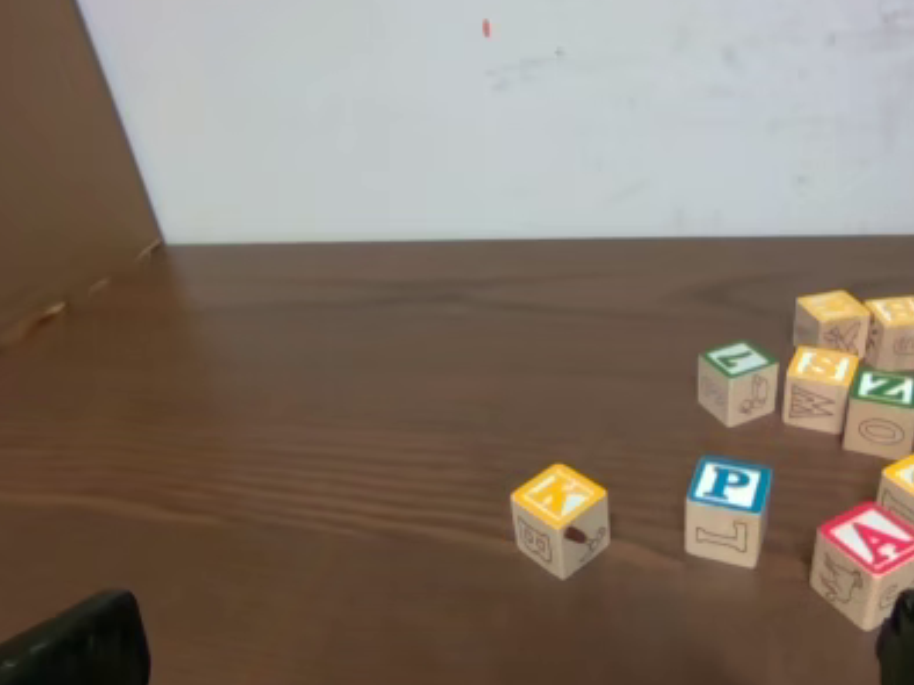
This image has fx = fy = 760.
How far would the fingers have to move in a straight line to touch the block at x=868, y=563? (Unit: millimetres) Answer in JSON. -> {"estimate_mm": 217}
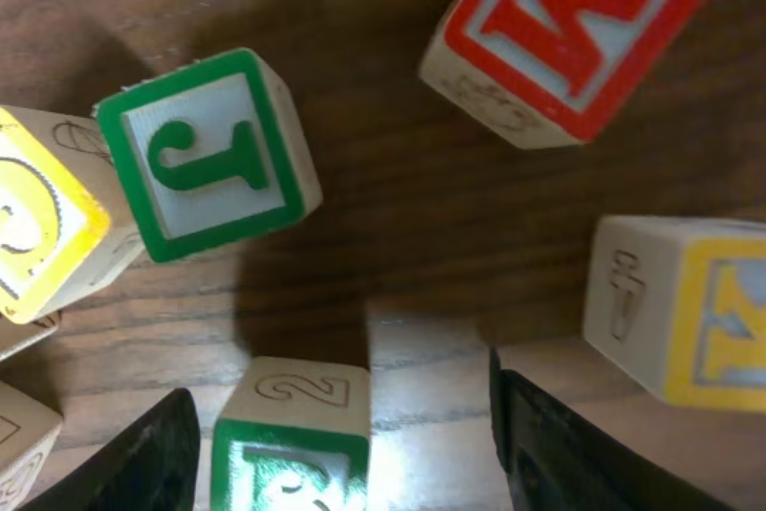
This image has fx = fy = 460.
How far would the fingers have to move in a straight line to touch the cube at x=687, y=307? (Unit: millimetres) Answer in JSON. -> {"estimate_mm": 68}
